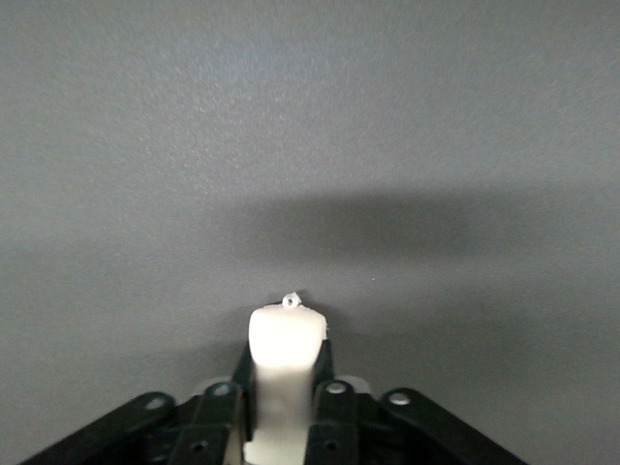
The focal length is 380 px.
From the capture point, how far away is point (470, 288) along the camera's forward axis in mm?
167

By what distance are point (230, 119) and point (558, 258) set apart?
155 mm

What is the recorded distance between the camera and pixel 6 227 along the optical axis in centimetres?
16.8

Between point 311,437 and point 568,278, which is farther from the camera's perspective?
point 568,278

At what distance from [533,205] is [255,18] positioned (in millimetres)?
140

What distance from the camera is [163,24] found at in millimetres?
152

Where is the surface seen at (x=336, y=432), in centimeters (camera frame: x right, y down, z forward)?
(0.6, 4.8, 9.2)

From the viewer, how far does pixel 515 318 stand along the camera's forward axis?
169 millimetres

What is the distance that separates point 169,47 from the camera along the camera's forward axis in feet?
0.50

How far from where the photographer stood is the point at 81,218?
167mm

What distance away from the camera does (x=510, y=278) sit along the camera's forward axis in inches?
6.54

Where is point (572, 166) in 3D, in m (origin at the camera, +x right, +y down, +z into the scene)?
(0.109, -0.030, 0.157)

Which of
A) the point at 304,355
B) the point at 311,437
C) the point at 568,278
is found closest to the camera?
the point at 311,437

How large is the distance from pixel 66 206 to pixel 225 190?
0.237 feet

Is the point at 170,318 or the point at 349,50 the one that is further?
the point at 170,318

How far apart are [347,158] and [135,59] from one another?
97 millimetres

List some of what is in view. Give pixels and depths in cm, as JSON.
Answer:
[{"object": "bun", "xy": [284, 341], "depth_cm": 14.1}]

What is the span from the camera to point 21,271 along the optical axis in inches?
6.77
